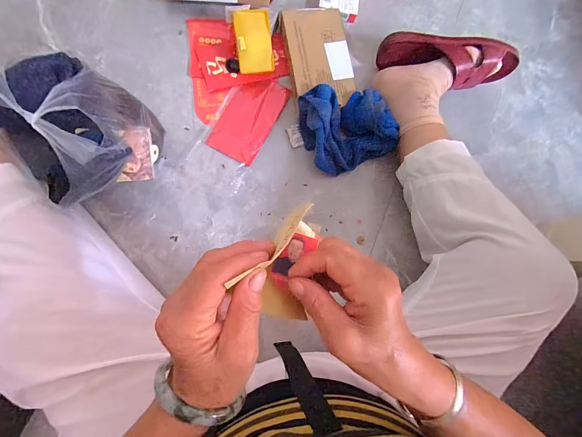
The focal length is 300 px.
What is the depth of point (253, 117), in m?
0.534
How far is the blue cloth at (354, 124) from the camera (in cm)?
52.6
